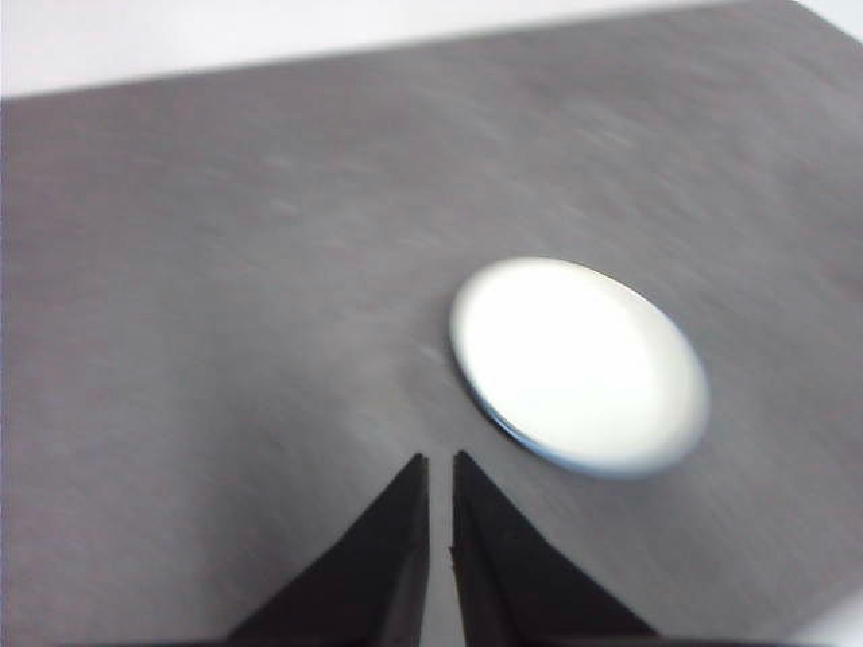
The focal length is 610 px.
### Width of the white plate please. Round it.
Around 24 cm across.

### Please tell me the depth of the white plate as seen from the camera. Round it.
Looks like 54 cm.

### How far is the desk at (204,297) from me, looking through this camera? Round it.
Its depth is about 56 cm.

